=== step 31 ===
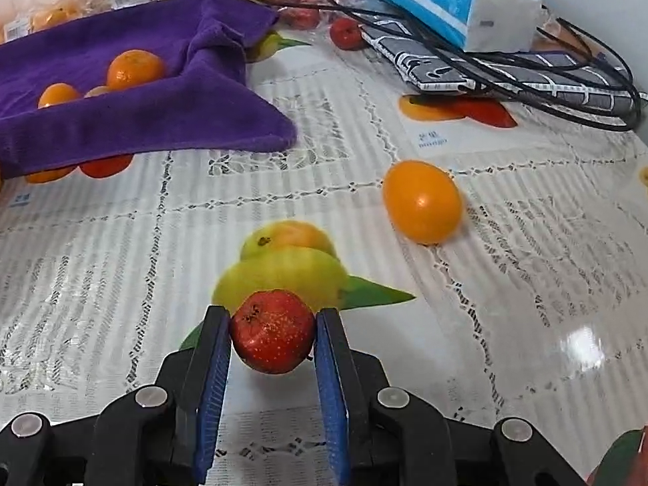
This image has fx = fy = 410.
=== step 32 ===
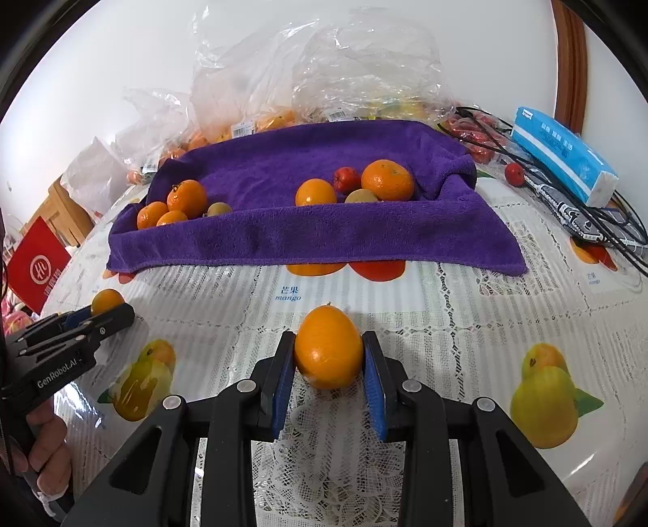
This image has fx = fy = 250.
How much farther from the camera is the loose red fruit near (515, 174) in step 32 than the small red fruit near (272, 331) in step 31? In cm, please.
10
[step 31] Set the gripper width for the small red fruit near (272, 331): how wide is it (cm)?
2
